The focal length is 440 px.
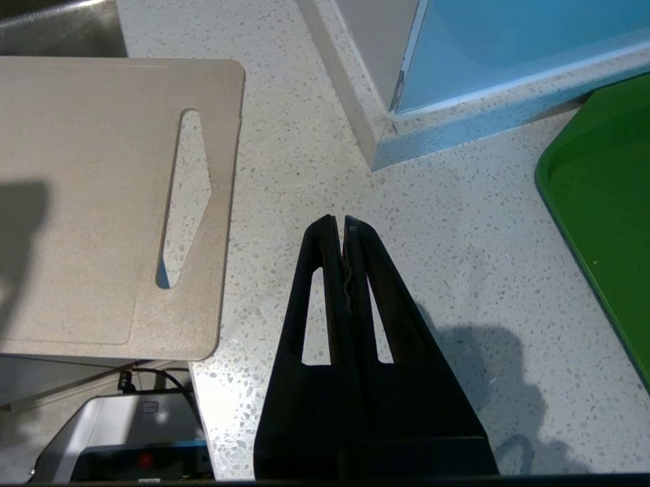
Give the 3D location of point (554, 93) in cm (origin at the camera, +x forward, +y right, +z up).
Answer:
(34.0, 17.6, 11.6)

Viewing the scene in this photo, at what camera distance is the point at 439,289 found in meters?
0.326

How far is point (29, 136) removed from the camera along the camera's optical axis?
0.349 meters

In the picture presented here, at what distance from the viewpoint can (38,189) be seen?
335 mm

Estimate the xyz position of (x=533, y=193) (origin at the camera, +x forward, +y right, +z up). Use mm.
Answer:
(355, 167, 40)

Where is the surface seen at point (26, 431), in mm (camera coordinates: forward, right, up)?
(982, -713, -450)

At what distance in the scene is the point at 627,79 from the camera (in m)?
0.359

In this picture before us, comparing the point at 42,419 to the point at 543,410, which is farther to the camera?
the point at 42,419

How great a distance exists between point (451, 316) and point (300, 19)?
302 millimetres

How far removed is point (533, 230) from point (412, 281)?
10.6 centimetres

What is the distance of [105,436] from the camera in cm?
94.7

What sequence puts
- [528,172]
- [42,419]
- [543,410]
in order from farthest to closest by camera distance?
1. [42,419]
2. [528,172]
3. [543,410]

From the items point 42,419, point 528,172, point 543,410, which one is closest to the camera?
point 543,410

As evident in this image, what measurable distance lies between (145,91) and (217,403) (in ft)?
0.878

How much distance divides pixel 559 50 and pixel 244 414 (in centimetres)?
33.7

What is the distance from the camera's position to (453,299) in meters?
0.323

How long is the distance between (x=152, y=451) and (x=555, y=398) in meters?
0.914

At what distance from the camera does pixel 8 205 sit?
329mm

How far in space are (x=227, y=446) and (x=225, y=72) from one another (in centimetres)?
30.4

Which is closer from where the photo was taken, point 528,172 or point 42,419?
point 528,172

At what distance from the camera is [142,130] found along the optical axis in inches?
14.03

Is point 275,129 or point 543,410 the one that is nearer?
point 543,410

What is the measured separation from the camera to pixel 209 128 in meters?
0.361
